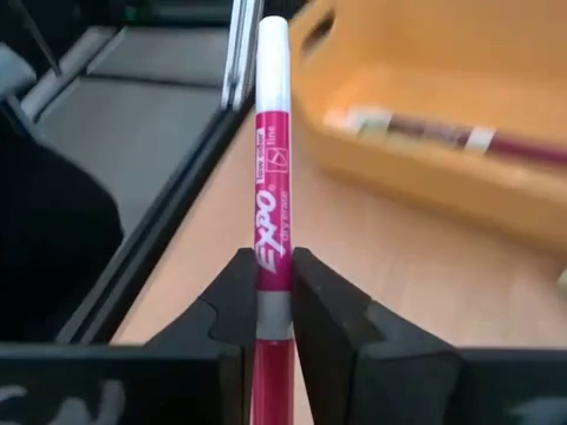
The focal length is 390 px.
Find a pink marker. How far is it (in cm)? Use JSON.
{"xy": [275, 346], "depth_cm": 10.5}
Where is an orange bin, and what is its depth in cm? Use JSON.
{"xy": [499, 64], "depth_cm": 25.5}
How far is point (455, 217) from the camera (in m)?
0.214
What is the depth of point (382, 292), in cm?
20.1
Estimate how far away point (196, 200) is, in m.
0.272
